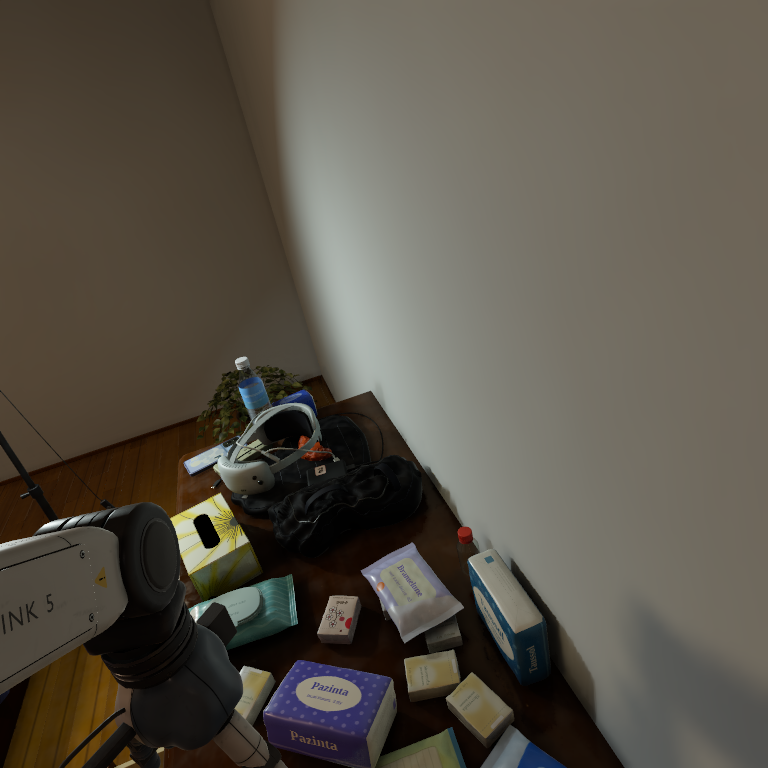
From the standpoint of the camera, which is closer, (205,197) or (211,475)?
(211,475)

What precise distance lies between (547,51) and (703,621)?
1.368ft

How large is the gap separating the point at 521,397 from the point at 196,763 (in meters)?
0.675

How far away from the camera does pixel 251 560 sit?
3.369 feet

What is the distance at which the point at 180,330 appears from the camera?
9.527ft

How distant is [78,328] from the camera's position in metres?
2.751

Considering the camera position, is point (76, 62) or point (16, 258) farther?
point (16, 258)

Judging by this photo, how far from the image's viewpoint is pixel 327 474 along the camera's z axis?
1205mm

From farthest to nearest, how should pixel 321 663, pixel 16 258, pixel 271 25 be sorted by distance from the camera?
pixel 16 258, pixel 271 25, pixel 321 663

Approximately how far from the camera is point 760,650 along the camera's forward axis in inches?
14.03

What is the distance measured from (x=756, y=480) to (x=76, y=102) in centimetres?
287.9

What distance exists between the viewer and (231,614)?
2.998 feet

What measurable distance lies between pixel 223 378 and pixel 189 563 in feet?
6.349

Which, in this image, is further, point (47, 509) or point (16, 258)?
point (16, 258)

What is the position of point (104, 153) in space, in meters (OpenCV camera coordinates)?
(-1.264, -1.042, 2.487)

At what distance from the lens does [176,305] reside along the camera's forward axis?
284.7 centimetres

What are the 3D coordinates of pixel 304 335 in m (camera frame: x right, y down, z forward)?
(-0.451, -0.275, 3.121)

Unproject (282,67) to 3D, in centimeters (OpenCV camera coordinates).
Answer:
(-23.4, -73.1, 127.0)

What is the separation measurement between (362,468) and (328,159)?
0.638 m

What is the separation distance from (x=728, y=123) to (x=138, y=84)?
108.99 inches

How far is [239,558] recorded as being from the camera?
3.319 ft

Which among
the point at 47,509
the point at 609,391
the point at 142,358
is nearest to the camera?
the point at 609,391

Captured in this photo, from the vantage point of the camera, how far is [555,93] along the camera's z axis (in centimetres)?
36.9
